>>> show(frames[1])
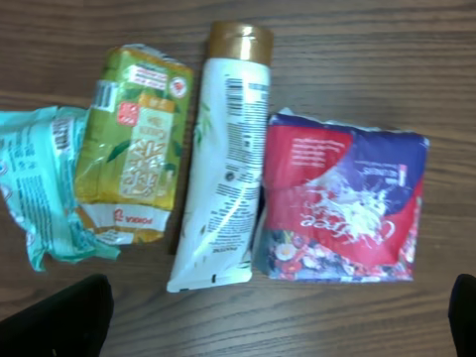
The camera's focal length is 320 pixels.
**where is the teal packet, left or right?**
Left.

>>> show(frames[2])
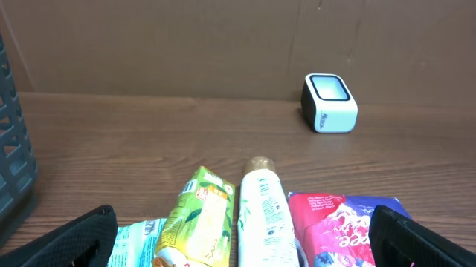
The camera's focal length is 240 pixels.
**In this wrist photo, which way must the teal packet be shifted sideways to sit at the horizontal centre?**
Right.

